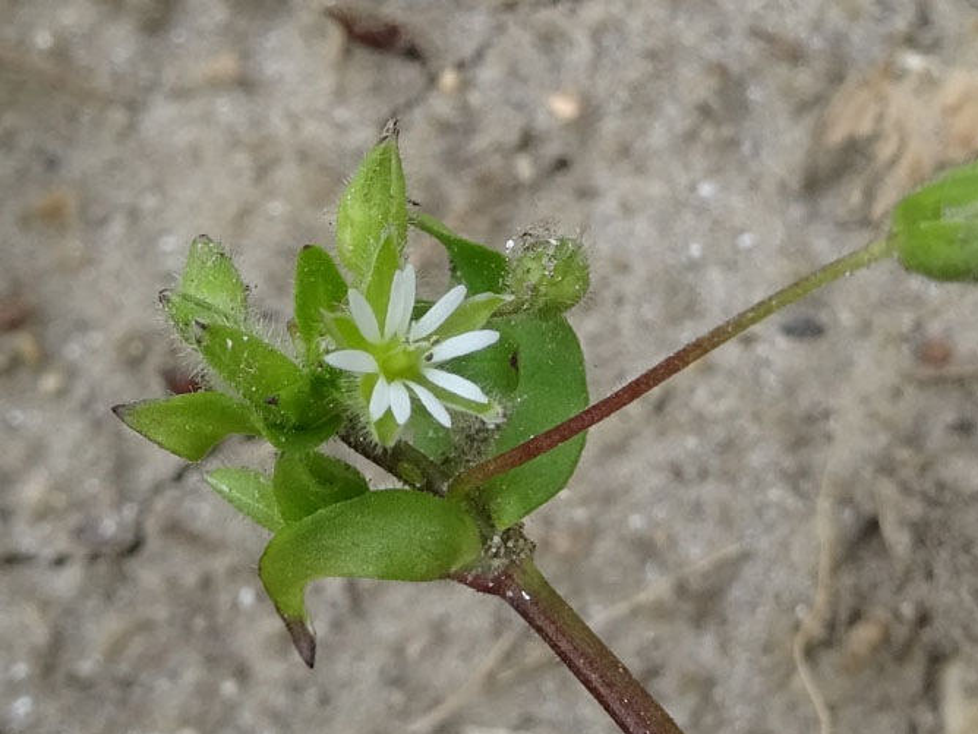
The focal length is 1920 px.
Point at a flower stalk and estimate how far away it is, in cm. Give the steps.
Location: (668, 365)
Opposite edges: (448, 492), (887, 238)
Size in pixels = √((887 − 448)² + (492 − 238)²) = 507 px
Actual size ≈ 1.4 cm
Depth = focal length × actual size ÷ size in pixels = 1920 × 1.4 ÷ 507 = 5.3 cm
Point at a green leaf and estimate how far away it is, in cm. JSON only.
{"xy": [366, 548], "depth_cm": 5.1}
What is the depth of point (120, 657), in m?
0.076
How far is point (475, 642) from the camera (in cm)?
7.6
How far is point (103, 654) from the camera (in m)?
0.076
